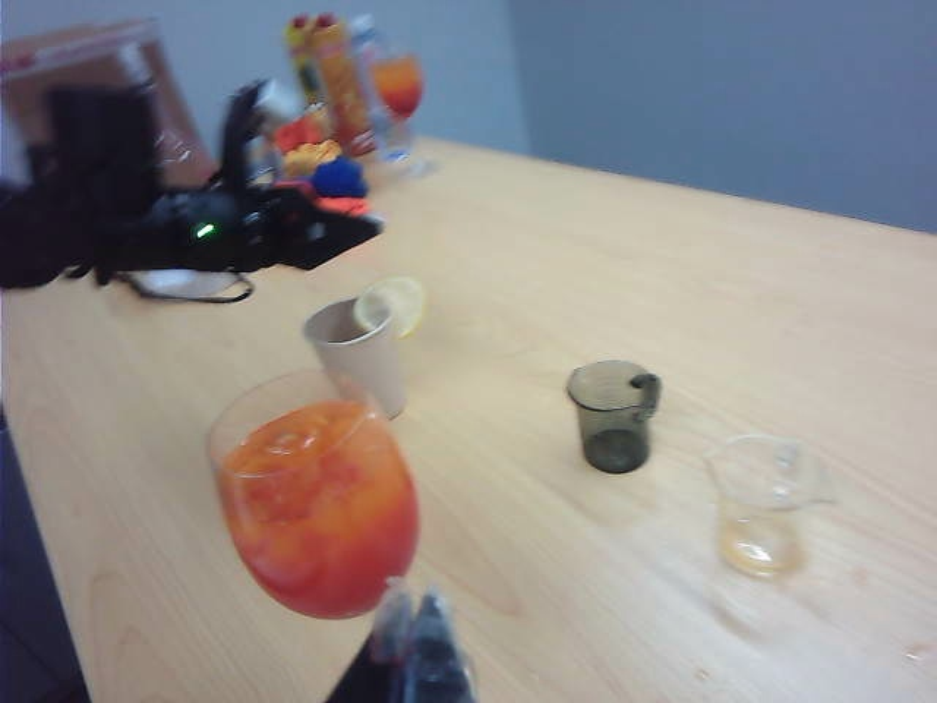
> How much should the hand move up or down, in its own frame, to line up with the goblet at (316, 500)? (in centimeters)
down 9.1 centimeters
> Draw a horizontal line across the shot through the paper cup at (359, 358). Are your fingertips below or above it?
below
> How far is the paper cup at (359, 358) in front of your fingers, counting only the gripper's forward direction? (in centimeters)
around 37.6 centimeters
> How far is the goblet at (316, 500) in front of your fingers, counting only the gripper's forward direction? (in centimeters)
around 11.4 centimeters
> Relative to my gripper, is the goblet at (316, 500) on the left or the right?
left
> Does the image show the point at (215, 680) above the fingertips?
no
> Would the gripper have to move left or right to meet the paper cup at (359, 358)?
left
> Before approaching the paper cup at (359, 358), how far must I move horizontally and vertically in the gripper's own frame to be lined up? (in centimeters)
left 9.1 centimeters, down 19.6 centimeters
